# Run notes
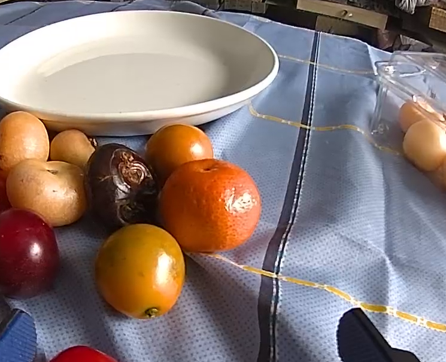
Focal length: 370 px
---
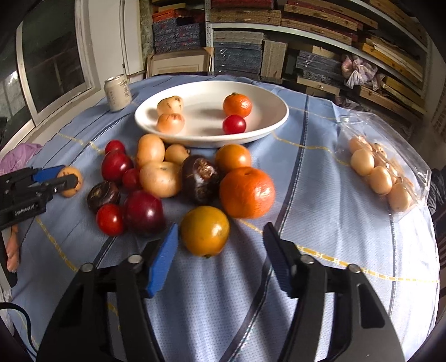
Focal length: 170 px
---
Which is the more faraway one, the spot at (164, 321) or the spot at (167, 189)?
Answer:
The spot at (167, 189)
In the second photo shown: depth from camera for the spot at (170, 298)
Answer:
Around 10.5 centimeters
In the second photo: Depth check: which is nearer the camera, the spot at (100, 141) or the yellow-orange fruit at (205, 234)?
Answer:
The yellow-orange fruit at (205, 234)
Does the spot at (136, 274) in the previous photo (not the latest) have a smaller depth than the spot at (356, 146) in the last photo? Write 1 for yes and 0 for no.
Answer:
1
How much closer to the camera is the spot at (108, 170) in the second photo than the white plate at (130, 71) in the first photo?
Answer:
16.5 centimeters
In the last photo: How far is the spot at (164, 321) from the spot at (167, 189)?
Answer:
Around 11.5 centimeters
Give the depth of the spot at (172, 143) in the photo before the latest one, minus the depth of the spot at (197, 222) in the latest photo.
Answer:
8.2 centimeters
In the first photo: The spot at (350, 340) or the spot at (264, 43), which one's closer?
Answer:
The spot at (350, 340)
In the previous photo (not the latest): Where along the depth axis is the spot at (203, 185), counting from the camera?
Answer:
Around 16.4 centimeters
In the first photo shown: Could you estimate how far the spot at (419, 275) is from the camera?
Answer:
Around 18.5 centimeters
